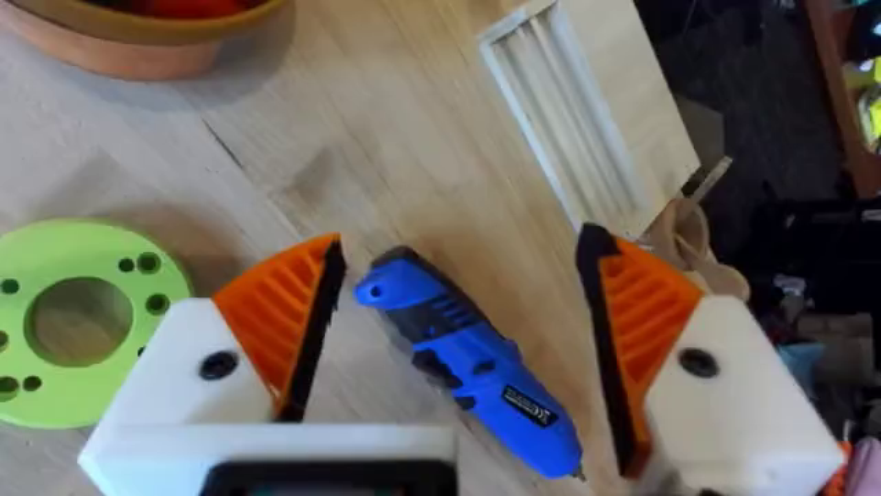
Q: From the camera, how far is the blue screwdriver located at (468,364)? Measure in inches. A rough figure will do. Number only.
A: 12
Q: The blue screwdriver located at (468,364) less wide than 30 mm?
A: No.
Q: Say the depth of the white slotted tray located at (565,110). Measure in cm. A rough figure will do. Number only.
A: 38
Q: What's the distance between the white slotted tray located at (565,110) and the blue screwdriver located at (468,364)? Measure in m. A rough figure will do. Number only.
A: 0.20
